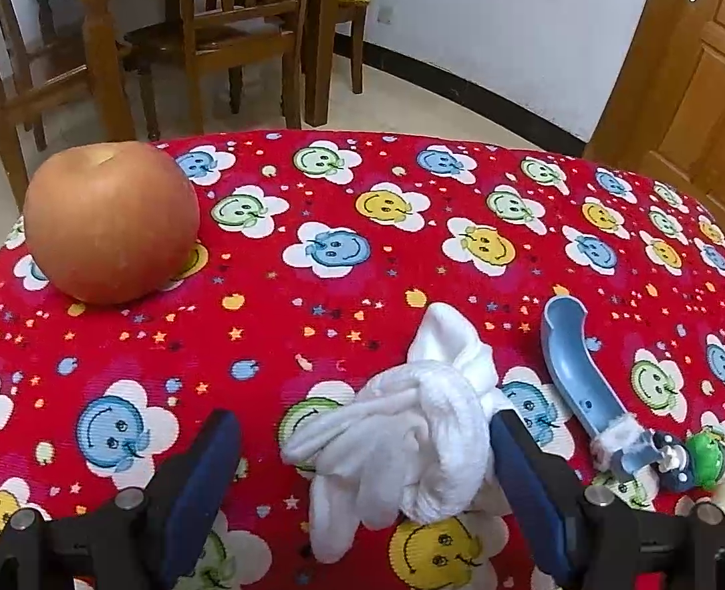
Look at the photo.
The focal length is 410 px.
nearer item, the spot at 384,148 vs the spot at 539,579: the spot at 539,579
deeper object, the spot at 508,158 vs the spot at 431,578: the spot at 508,158
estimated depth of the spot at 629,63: 105.1cm
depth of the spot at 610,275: 19.4cm
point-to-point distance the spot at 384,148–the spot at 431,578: 22.8cm
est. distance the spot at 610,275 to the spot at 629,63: 142.9cm
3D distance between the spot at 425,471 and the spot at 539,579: 6.0cm
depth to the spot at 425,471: 9.6cm
